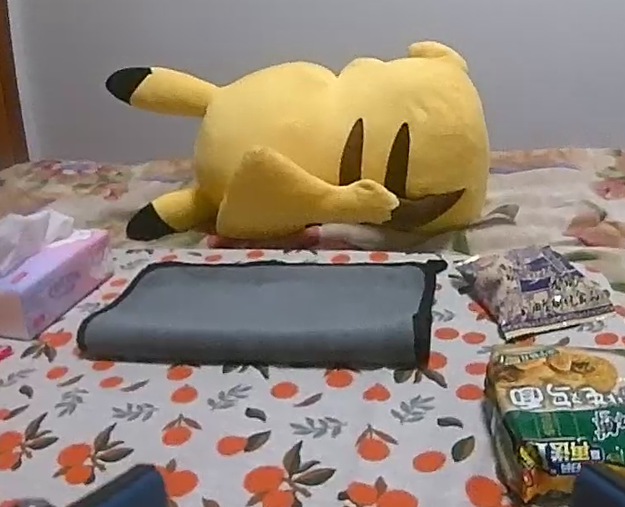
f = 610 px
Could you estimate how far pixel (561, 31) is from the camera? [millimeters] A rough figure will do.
1605
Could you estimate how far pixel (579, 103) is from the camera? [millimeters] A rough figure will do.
1671
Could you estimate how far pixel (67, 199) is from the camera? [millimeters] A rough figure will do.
1018
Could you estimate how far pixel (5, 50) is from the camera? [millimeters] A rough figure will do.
1912
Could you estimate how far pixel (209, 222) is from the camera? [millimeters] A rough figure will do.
898
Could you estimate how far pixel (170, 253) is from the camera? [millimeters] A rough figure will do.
745
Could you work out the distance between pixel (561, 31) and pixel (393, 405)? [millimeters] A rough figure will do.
1545
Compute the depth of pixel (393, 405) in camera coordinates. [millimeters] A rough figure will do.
428
